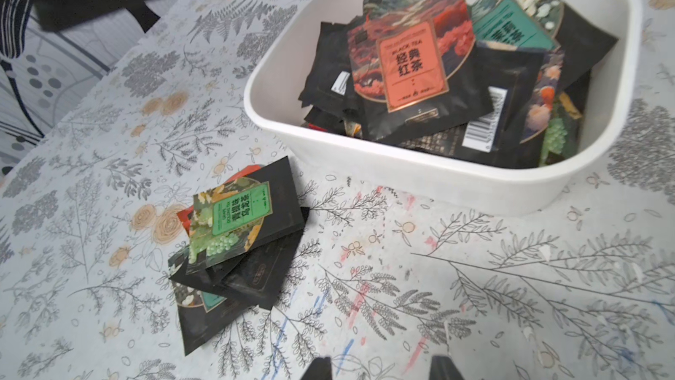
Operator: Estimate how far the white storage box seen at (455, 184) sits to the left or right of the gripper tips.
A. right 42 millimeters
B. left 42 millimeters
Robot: A.
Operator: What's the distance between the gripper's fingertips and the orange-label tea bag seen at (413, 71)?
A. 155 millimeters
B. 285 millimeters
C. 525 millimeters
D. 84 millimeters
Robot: A.
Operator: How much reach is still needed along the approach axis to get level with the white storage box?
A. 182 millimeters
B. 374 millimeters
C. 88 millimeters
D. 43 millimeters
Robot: C.
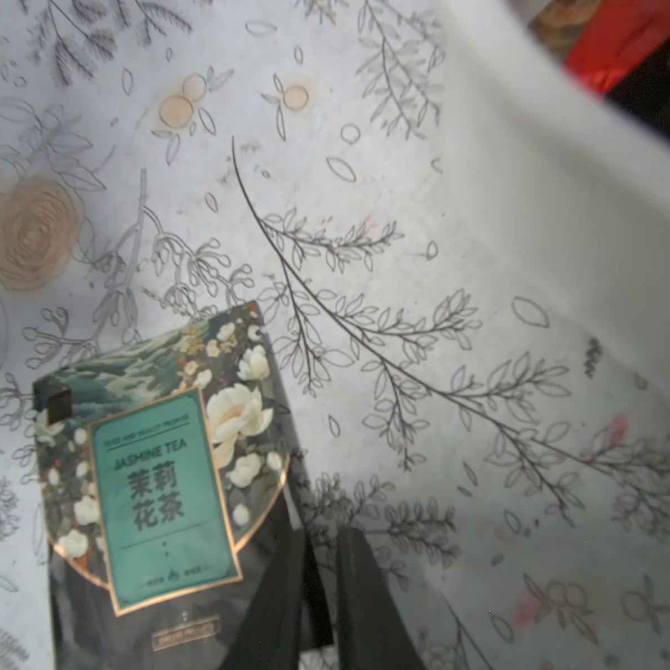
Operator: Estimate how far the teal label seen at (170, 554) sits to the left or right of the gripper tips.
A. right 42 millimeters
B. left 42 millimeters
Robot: B.
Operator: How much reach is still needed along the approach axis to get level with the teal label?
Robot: 5 millimeters.
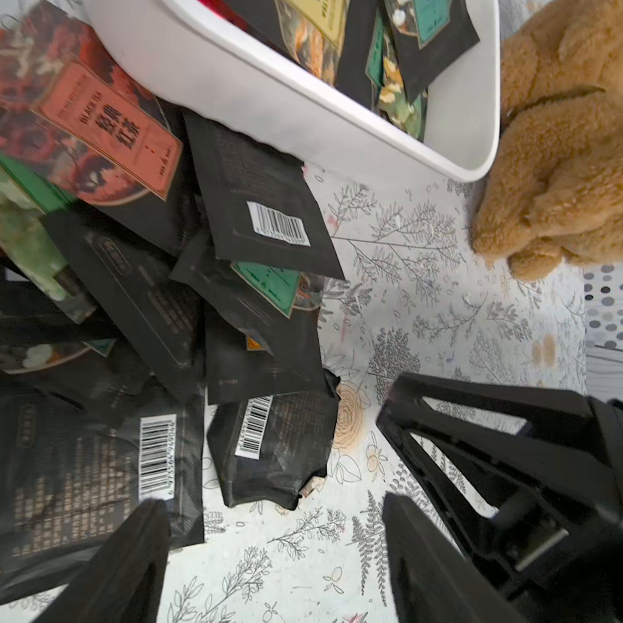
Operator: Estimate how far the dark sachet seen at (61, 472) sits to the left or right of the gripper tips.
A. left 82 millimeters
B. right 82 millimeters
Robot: A.
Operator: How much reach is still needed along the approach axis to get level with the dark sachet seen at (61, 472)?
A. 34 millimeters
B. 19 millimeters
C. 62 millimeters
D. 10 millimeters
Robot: A.
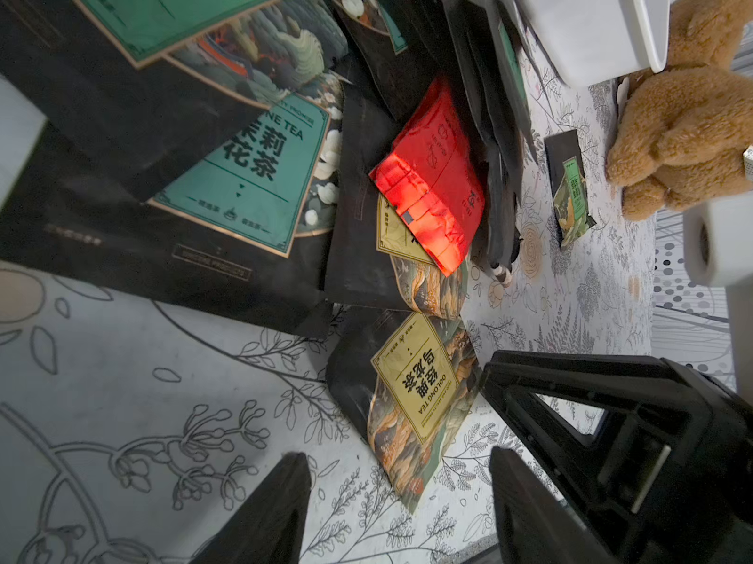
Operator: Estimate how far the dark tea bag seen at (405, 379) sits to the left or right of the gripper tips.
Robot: Right 5 millimeters.
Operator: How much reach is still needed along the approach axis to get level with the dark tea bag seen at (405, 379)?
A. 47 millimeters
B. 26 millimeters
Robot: A.
